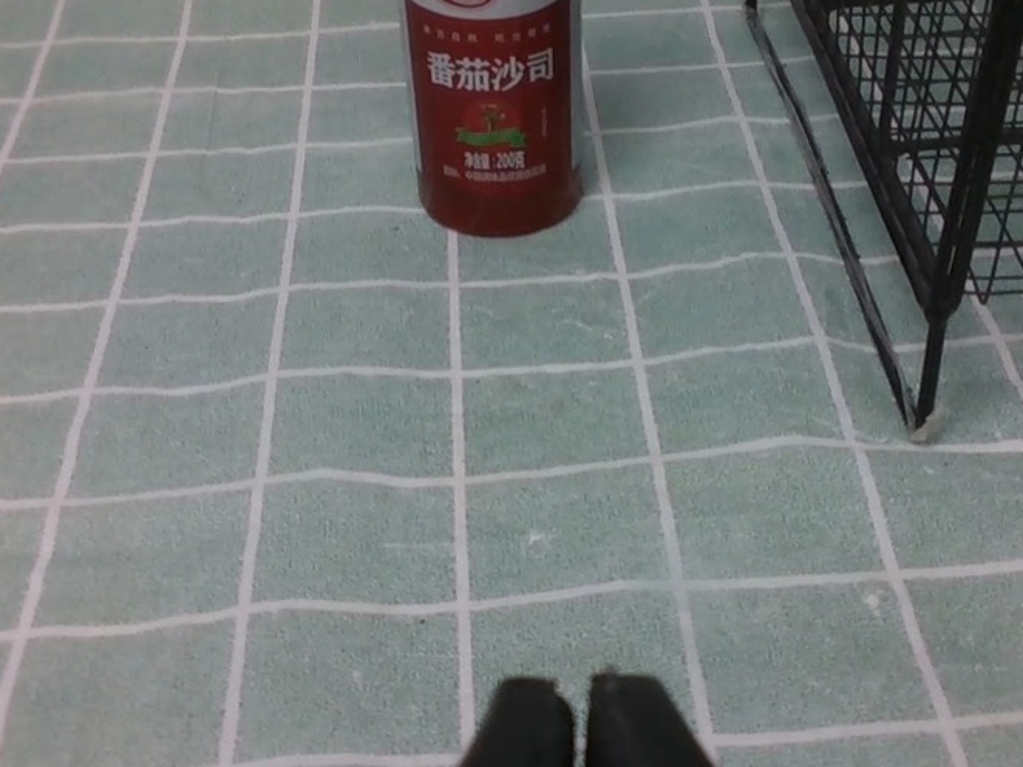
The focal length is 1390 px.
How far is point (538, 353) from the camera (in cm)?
36.9
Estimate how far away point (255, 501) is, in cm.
33.0
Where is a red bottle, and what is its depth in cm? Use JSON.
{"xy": [486, 74], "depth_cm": 37.5}
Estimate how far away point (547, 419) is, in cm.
34.9
